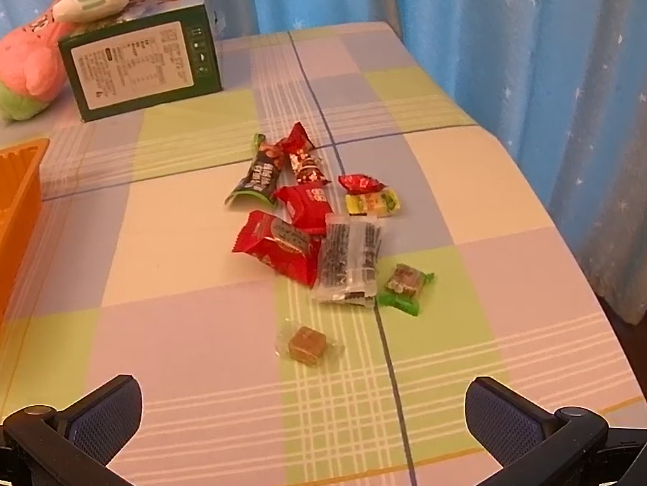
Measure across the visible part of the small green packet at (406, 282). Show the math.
Real size: about 3.1 cm
Endpoints: (396, 308), (413, 268)
Size in pixels = sqrt((413 - 396)^2 + (308 - 268)^2) = 43 px
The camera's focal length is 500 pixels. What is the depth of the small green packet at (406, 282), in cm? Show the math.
Depth = focal length * real size / size in pixels = 500 * 3.1 / 43 = 36.0 cm
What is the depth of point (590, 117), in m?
0.920
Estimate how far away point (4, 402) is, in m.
0.328
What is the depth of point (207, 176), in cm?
50.3
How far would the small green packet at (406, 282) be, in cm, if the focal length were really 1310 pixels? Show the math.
Depth = focal length * real size / size in pixels = 1310 * 3.1 / 43 = 94.4 cm
